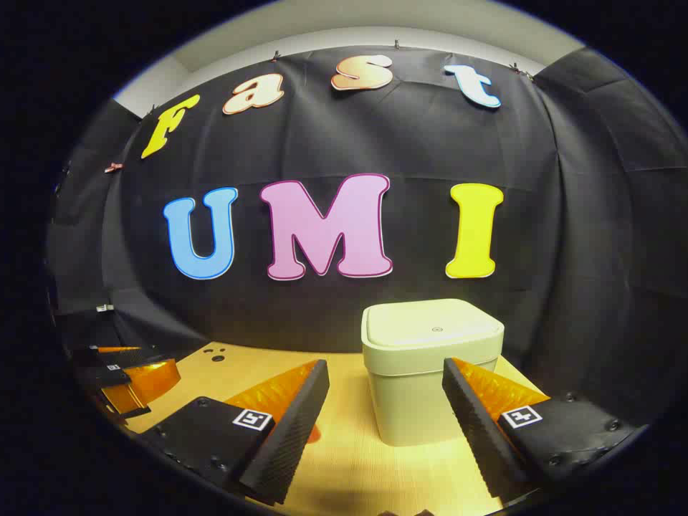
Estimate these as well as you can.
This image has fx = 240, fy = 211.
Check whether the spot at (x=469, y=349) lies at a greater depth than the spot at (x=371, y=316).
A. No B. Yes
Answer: A
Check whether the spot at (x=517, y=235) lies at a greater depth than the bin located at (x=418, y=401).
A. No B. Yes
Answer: B
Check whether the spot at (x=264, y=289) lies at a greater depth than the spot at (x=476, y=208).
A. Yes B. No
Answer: A
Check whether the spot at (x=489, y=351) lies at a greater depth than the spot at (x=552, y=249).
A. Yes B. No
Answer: B
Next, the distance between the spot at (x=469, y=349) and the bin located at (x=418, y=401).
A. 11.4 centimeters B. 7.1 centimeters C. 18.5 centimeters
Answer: A
